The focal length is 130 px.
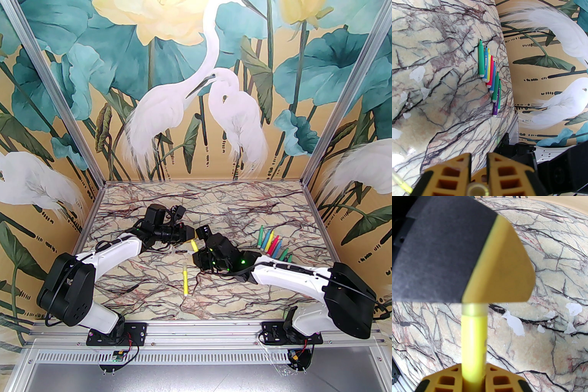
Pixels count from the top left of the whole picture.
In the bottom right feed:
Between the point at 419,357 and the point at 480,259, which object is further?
the point at 419,357

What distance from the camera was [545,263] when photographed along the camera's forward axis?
0.796ft

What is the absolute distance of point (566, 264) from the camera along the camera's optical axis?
0.746 feet

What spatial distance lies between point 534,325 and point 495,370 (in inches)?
5.72

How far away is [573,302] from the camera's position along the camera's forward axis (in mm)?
194

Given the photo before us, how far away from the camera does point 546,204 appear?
0.33 meters

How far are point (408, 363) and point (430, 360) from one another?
0.08 metres

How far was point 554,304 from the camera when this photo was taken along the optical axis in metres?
0.20

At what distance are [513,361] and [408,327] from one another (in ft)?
0.88

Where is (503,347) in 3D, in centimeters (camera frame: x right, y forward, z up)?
(2.4, 20.0, -8.8)

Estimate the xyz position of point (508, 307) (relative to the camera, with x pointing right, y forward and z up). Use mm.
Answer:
(33, 228, -24)

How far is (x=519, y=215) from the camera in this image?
0.33m

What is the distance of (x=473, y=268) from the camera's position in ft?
0.13

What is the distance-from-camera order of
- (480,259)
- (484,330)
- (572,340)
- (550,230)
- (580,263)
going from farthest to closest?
(550,230) > (580,263) > (572,340) > (484,330) > (480,259)

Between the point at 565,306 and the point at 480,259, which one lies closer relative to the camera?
the point at 480,259

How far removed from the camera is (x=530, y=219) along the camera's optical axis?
0.31 metres

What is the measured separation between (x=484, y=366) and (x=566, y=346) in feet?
0.57
